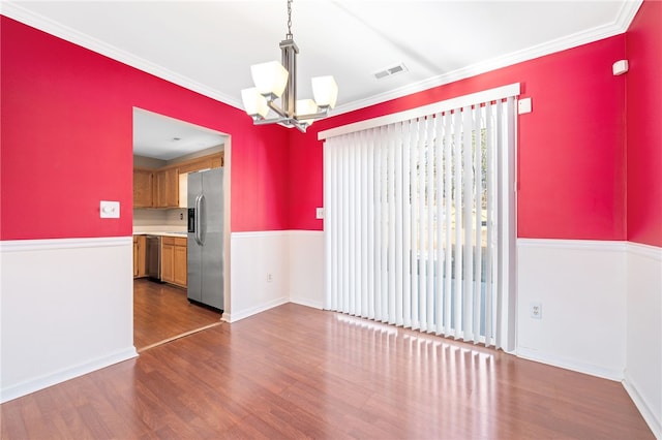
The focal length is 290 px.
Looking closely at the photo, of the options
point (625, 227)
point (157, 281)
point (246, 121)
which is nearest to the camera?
point (625, 227)

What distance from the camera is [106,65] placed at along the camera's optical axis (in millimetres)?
2312

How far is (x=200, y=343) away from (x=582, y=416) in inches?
112

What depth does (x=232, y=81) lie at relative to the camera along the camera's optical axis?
2.88m

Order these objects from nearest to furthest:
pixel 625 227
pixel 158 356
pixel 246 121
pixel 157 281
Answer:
pixel 625 227, pixel 158 356, pixel 246 121, pixel 157 281

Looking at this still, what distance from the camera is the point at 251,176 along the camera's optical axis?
11.8 feet

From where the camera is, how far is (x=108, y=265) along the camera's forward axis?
2.30 meters

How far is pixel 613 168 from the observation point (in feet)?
6.80

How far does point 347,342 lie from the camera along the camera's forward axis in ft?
8.80

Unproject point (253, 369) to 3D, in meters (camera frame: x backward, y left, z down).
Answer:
(-2.20, 0.59, 1.15)

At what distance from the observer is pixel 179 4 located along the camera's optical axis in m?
1.87

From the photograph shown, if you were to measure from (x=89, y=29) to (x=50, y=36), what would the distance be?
25cm

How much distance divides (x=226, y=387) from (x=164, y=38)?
8.62 ft

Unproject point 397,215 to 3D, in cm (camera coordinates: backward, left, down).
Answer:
(-307, -72, -5)

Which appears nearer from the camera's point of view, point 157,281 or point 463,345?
point 463,345

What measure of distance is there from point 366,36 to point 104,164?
7.60ft

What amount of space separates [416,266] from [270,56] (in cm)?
241

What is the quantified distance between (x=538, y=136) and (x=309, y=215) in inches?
103

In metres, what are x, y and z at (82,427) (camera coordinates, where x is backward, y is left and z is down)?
(-1.59, 1.38, 1.15)

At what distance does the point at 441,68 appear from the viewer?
8.74 feet

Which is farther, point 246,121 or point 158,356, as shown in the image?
point 246,121

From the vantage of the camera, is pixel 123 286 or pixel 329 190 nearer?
pixel 123 286

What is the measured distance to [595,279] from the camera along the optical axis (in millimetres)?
2098
